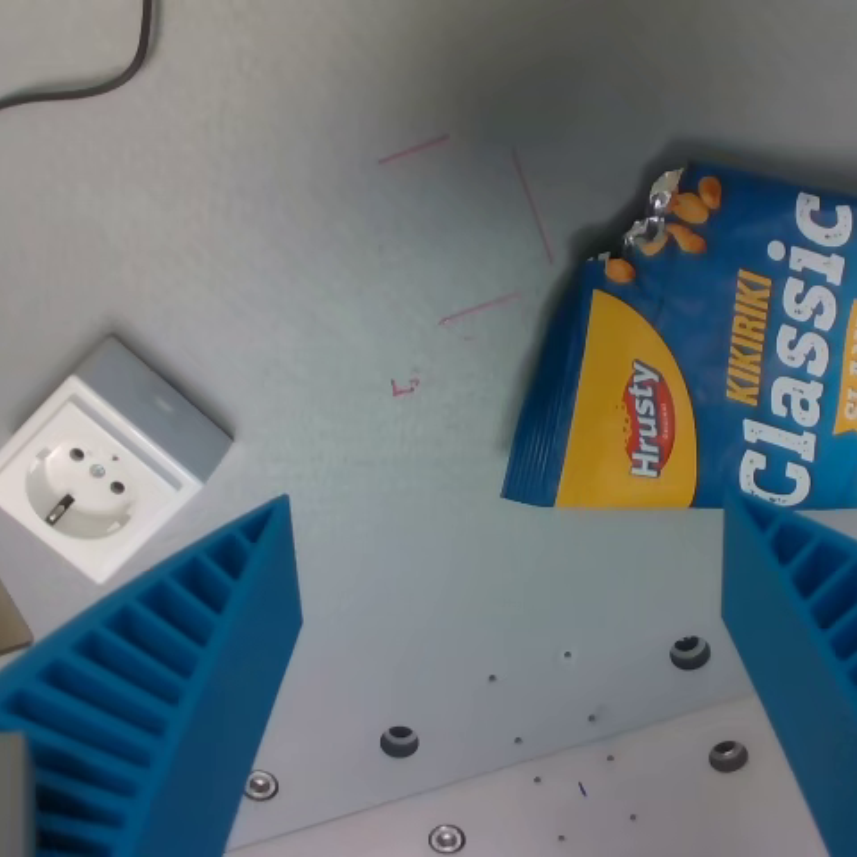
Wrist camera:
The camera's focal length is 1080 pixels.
A gripper closing on the white wall socket needs an opening of about 75 mm.
The white wall socket appears at a camera distance of 404 mm.
